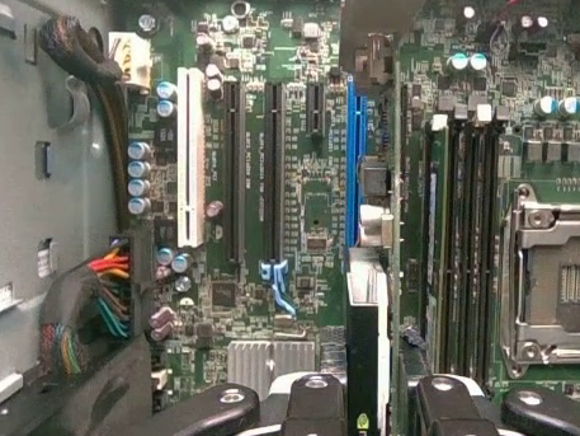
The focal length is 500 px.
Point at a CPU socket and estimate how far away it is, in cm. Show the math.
Pixel: (571, 272)
Endpoints: (570, 364), (574, 205)
Size in the image = sqrt((574 - 570)^2 + (364 - 205)^2) = 159 px
True size ≈ 8.4 cm
Distance = focal length * true size / size in the image = 500 * 8.4 / 159 = 26.4 cm
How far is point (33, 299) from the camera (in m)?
0.19
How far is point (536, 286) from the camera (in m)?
0.26
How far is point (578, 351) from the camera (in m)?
0.26
